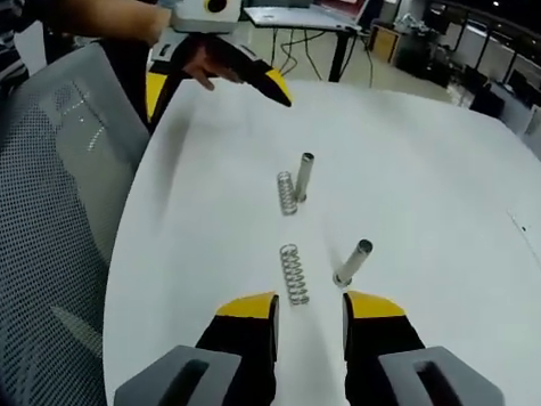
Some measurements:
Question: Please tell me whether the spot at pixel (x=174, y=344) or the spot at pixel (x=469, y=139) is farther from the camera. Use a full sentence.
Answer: When the spot at pixel (x=174, y=344) and the spot at pixel (x=469, y=139) are compared by camera distance, the farther is the spot at pixel (x=469, y=139).

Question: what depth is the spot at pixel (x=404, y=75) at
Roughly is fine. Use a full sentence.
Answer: In this image, the depth of the spot at pixel (x=404, y=75) is roughly 370 centimetres.

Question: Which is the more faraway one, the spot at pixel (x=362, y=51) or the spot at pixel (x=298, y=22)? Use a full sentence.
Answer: Depth comparison of the spot at pixel (x=362, y=51) and the spot at pixel (x=298, y=22): the farther is the spot at pixel (x=362, y=51).

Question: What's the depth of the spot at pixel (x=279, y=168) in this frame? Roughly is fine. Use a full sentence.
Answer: The distance between the camera and the spot at pixel (x=279, y=168) comes out to 29 centimetres.

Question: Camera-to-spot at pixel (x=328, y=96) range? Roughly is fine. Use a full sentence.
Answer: The picture puts the spot at pixel (x=328, y=96) at a depth of 47 centimetres.

